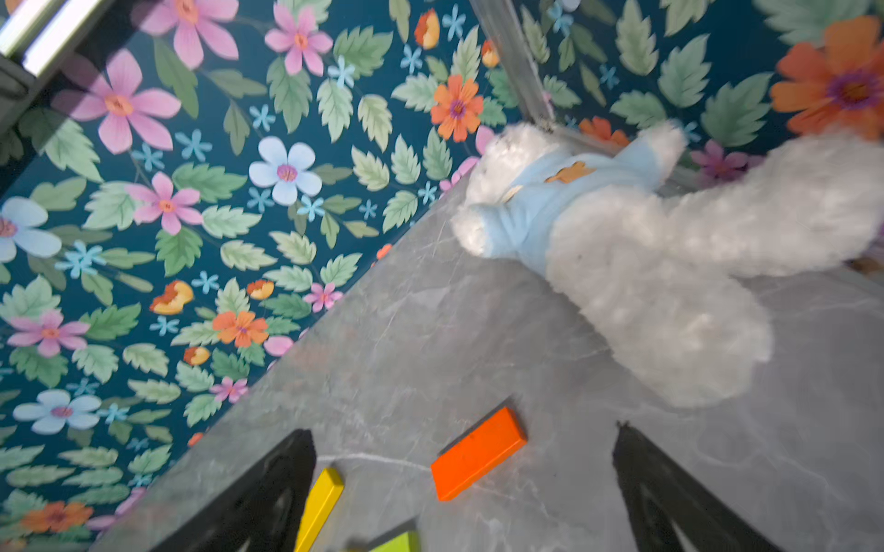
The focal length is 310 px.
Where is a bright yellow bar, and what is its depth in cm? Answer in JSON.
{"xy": [327, 491], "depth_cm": 33.3}
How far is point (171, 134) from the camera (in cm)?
34.9
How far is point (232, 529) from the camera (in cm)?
7.0
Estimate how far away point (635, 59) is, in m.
0.31
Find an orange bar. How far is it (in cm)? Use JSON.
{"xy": [495, 439], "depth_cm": 26.4}
